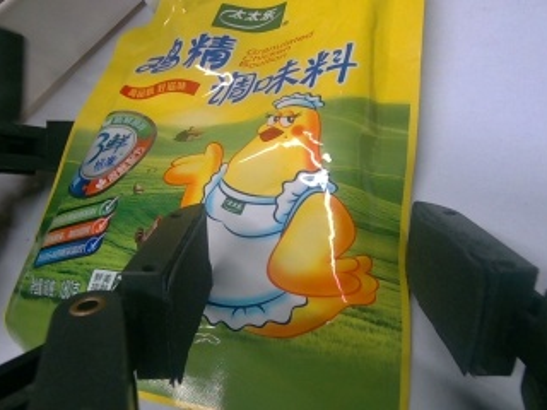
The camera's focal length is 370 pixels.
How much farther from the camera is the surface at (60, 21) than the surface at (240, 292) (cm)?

12.3 centimeters.

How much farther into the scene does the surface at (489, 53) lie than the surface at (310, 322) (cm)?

4.5 centimeters.

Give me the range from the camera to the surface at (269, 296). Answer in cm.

9.2 centimeters.

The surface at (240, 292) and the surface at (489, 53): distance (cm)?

12.3 centimeters.

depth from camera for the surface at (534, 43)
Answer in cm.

12.9 centimeters.

